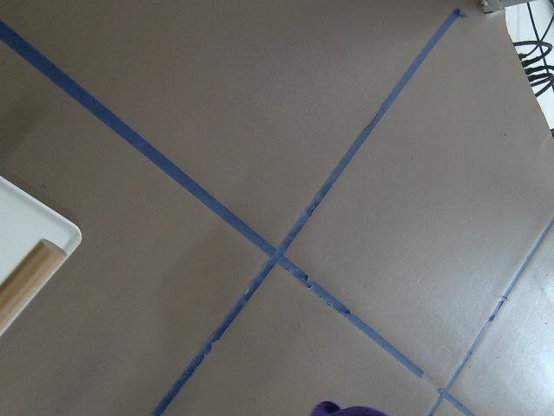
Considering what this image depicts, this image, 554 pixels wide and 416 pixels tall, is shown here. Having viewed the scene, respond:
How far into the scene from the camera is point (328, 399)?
1.574ft

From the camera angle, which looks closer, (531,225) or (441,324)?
(441,324)

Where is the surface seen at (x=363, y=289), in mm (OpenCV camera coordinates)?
(100, 93, 472)

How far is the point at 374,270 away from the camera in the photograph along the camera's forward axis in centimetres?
47.5

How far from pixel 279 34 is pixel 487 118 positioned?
12.67 inches

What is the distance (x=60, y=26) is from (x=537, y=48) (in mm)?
585

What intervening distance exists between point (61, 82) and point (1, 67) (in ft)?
0.12

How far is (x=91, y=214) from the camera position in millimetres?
308

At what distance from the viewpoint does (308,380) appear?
45.7 centimetres

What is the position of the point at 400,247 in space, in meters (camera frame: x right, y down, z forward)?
(0.149, 0.045, 0.489)

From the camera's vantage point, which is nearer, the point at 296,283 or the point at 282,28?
the point at 282,28

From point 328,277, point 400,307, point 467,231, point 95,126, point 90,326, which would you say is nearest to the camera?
point 95,126

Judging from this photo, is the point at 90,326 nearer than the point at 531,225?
Yes

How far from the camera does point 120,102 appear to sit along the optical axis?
302 mm

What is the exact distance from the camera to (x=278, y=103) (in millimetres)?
368

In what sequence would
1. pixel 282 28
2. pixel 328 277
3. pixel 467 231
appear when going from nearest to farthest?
pixel 282 28, pixel 328 277, pixel 467 231

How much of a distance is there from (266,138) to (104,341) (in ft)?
0.73

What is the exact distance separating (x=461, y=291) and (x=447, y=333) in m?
0.06

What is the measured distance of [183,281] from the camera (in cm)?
35.7

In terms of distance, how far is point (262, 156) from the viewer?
371 millimetres

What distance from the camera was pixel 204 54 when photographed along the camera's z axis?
0.33m

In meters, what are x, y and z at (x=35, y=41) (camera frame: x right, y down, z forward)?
(-0.162, -0.113, 0.268)

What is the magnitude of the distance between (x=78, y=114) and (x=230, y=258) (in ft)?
0.57
